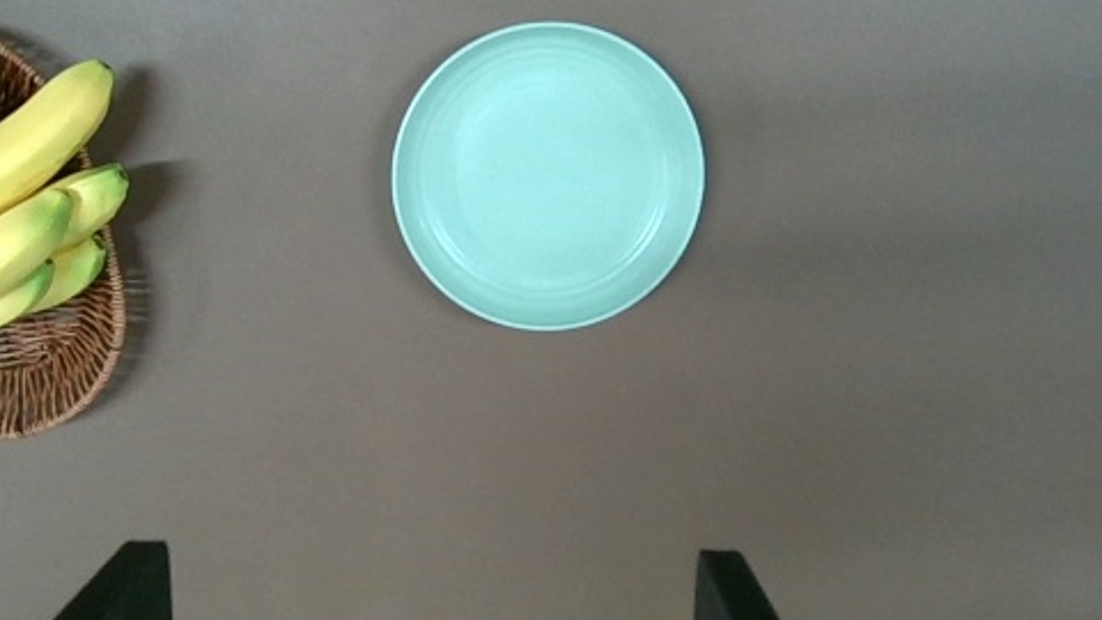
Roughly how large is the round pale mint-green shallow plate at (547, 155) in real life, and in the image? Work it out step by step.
Real size ≈ 19.9 cm
Edges: (393, 175), (703, 175)
Apparent size = 703 - 393 = 310 px
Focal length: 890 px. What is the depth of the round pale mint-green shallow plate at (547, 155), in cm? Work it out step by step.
Distance = focal length * real size / apparent size = 890 * 19.9 / 310 = 57.1 cm
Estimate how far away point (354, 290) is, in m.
0.613
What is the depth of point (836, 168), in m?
0.591
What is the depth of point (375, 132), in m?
0.585
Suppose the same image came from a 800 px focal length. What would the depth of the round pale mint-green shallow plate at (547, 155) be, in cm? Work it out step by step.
Distance = focal length * real size / apparent size = 800 * 19.9 / 310 = 51.4 cm
